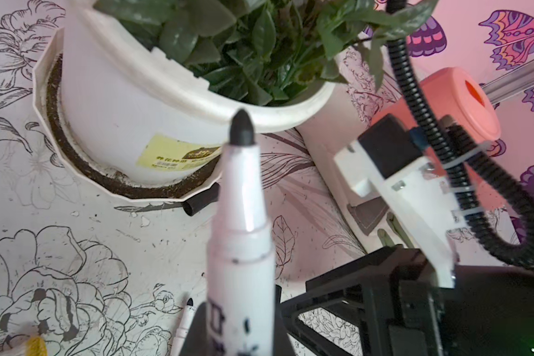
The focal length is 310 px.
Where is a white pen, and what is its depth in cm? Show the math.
Position in the image: (239, 246)
Edge pixels: (206, 269), (274, 269)
Size in the image = 274 - 206 = 68 px
Actual size ≈ 1.3 cm
Distance from the camera = focal length · actual size / size in the image = 310 · 1.3 / 68 = 5.9 cm
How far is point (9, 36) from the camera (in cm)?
23.7
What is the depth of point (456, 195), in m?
0.179
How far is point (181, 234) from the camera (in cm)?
24.8
